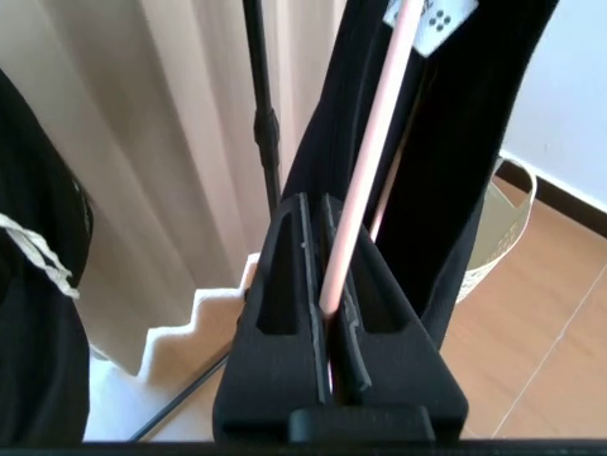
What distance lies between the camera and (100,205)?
0.70 metres

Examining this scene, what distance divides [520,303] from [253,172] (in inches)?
35.18

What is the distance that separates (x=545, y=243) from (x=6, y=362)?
4.887 ft

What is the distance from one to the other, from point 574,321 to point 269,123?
3.824ft

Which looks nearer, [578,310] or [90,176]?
[90,176]

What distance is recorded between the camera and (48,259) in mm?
370

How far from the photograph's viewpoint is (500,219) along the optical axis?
1.15 meters

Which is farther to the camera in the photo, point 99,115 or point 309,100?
point 309,100

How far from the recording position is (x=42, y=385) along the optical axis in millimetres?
395

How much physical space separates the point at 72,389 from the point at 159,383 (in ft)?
2.54

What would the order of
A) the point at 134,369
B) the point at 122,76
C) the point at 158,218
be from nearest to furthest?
the point at 122,76 → the point at 158,218 → the point at 134,369

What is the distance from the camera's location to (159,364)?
1.17 m

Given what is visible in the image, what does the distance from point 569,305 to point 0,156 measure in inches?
56.46

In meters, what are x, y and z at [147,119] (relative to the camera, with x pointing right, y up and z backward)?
(-0.273, 0.189, -0.706)

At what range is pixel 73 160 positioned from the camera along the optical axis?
61.6 cm

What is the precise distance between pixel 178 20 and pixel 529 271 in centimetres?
124.3

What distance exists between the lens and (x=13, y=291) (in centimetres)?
40.8

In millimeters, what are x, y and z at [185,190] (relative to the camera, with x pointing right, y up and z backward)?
(-256, 81, -879)

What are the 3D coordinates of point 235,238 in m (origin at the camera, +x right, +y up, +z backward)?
(-0.196, -0.030, -1.180)

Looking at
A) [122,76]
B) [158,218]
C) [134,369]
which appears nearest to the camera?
[122,76]

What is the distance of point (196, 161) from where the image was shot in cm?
82.0

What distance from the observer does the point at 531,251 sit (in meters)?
1.39
